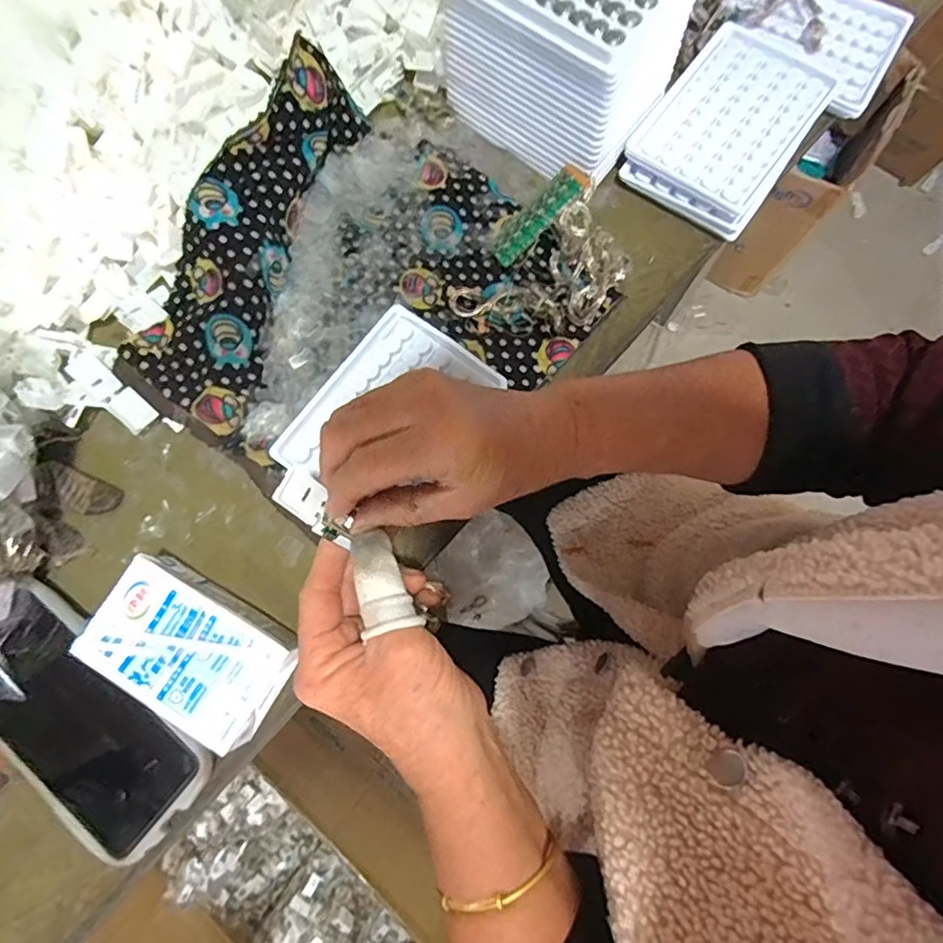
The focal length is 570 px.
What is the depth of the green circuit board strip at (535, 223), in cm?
38.3
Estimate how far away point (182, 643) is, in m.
0.316
